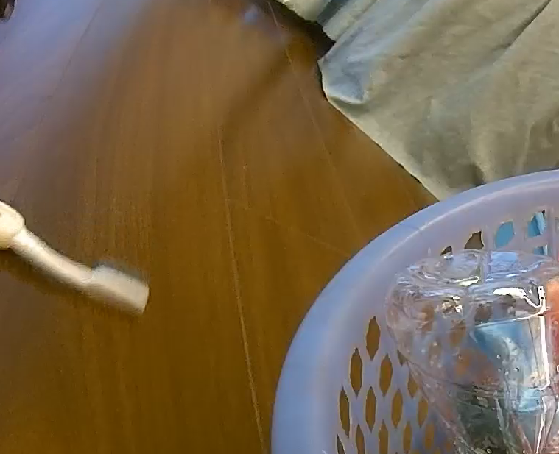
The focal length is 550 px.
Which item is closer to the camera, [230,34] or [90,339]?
[90,339]

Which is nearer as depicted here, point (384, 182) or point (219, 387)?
point (219, 387)

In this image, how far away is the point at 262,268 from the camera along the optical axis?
0.373 meters

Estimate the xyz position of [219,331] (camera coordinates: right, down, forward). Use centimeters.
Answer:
(-3.4, 5.7, 30.0)

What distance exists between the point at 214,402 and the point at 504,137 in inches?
25.87

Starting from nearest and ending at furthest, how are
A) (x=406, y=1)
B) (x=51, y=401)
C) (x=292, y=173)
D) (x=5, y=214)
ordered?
(x=51, y=401) → (x=5, y=214) → (x=292, y=173) → (x=406, y=1)

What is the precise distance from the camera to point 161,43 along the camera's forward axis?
1.837 feet

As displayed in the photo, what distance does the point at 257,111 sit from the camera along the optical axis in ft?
1.887

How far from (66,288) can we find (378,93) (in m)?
0.644

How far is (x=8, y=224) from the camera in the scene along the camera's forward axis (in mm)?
247

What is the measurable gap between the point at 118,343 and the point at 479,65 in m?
0.700

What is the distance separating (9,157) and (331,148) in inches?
16.08

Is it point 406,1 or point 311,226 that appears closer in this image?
point 311,226

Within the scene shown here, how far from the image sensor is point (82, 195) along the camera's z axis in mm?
314

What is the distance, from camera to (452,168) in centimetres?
80.1

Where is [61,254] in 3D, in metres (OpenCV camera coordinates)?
(-0.114, 0.010, 0.271)

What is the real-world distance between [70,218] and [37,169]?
0.043m

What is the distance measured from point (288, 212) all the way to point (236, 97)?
177 mm

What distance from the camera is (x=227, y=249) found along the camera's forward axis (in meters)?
0.365

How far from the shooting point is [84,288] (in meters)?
0.263

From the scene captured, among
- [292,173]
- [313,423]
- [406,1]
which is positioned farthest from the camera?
[406,1]

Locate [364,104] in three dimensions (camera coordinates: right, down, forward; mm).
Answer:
(121, -187, 807)

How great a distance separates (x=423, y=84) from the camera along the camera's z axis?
31.28 inches
